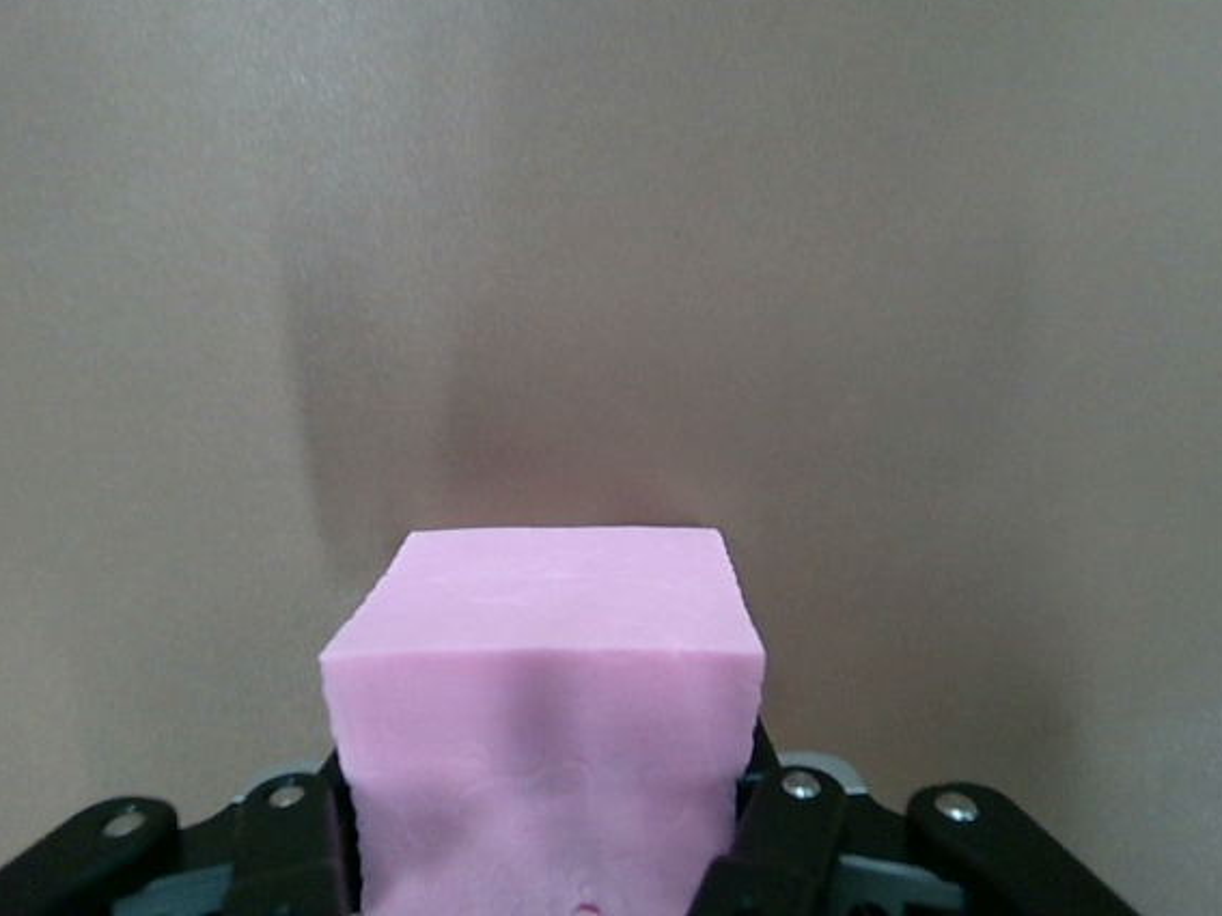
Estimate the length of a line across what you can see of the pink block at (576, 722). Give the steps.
True size ~ 5.9 cm
Edges: (332, 722), (753, 722)
Apparent size = 753 - 332 = 421 px
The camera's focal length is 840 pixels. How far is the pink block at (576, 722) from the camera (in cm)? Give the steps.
Distance from the camera = focal length * true size / apparent size = 840 * 5.9 / 421 = 11.8 cm
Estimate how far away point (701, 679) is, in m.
0.118
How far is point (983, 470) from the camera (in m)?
0.175
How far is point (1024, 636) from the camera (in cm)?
18.2
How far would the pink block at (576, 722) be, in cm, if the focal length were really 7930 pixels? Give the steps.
Distance from the camera = focal length * true size / apparent size = 7930 * 5.9 / 421 = 111.1 cm
